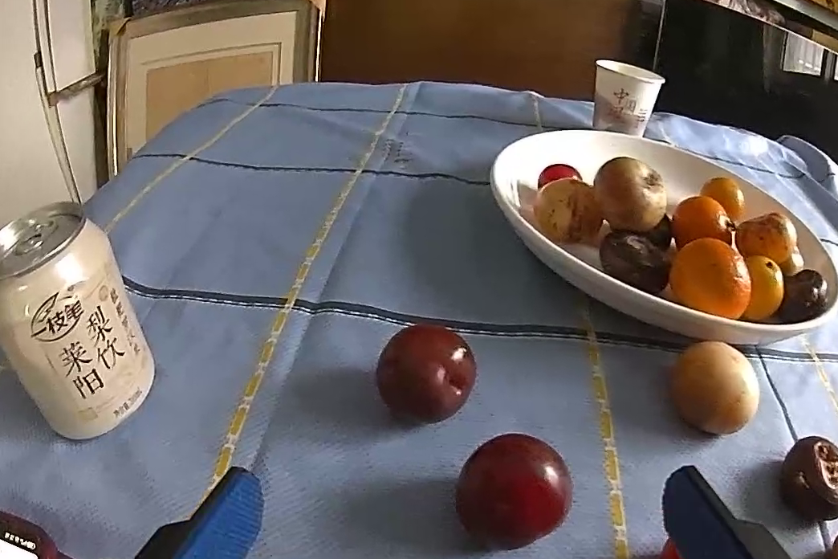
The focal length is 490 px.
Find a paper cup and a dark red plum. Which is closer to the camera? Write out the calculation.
Paper cup: at (625, 98), depth ≈ 43.0 cm
Dark red plum: at (513, 490), depth ≈ 15.0 cm
Compare the depths: 15.0 < 43.0
Closer: dark red plum
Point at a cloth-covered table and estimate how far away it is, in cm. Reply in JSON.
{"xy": [324, 225], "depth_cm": 30.8}
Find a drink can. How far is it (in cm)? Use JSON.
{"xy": [67, 329], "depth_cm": 13.9}
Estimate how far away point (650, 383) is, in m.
0.231
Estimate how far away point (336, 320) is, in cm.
24.5
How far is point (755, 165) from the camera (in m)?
0.515
